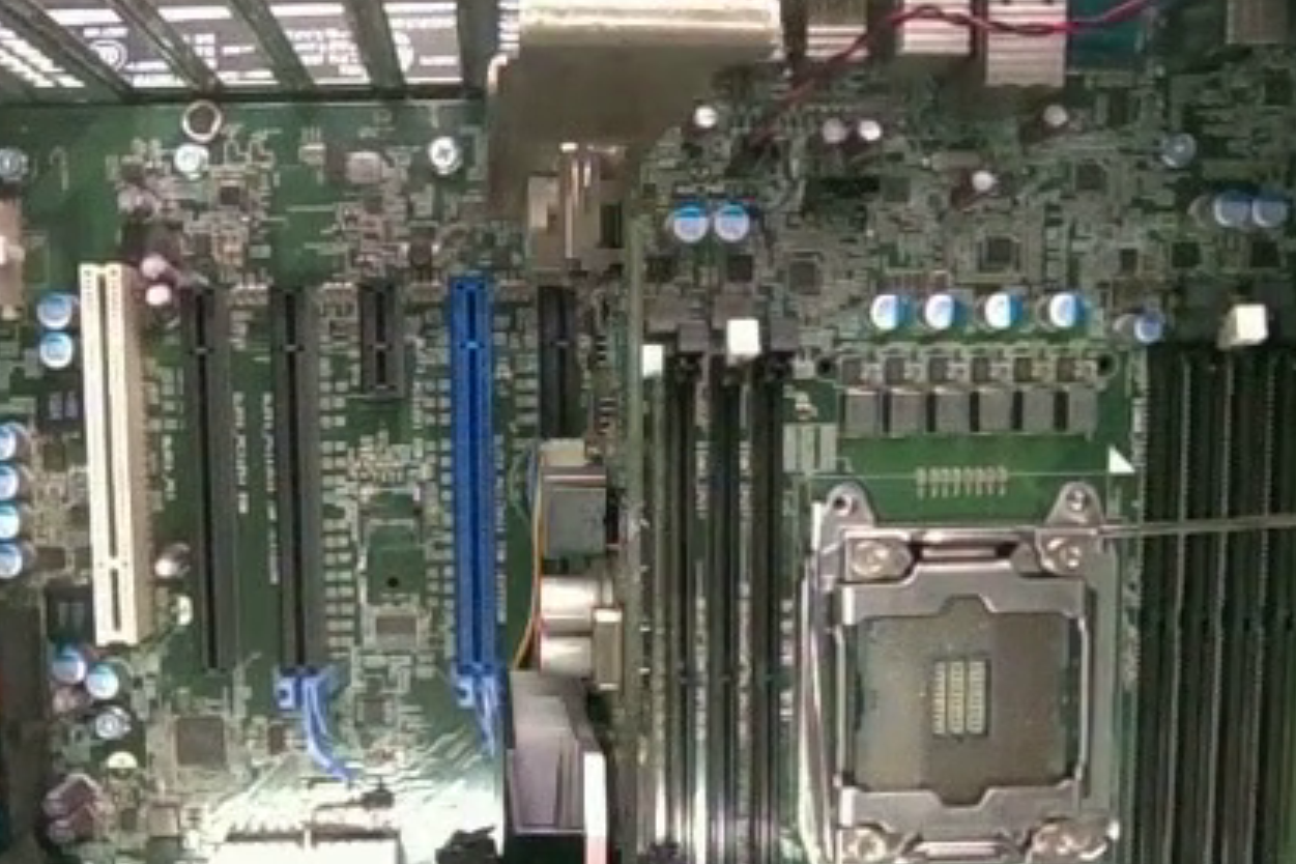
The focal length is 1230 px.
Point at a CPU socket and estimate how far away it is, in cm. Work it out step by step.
Position in the image: (952, 641)
Edge pixels: (800, 694), (1114, 698)
Span in the image = √((1114 − 800)² + (698 − 694)²) = 314 px
Physical span ≈ 7.6 cm
Distance from the camera = focal length × physical span ÷ span in the image = 1230 × 7.6 ÷ 314 = 29.8 cm
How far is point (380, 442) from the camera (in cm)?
28.7
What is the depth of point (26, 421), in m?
0.284
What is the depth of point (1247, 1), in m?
0.256
